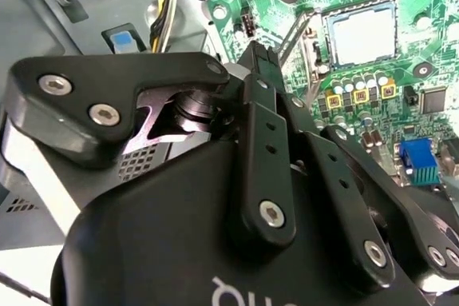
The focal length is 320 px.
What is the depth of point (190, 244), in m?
0.062
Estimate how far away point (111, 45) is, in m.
0.230
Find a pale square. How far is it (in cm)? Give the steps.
Position in the image: (362, 35)
Opposite edges: (330, 42), (396, 27)
Size in the image = √((396 - 330)² + (42 - 27)²) = 68 px
True size ≈ 3.9 cm
Distance = focal length × true size / size in the image = 320 × 3.9 / 68 = 18.4 cm
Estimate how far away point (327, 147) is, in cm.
10.6
